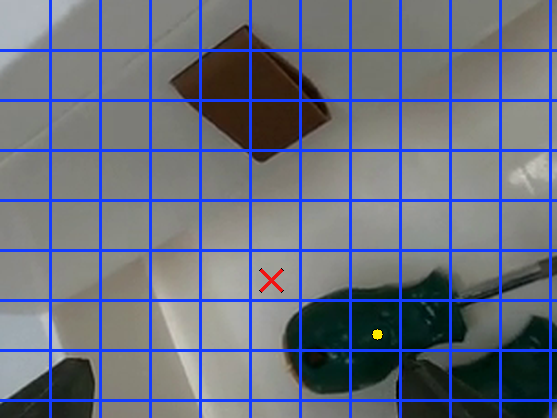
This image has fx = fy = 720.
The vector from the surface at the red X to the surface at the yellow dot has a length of 6.6 centimetres.
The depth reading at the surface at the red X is 28.1 centimetres.
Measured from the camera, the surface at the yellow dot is 22.6 centimetres away.
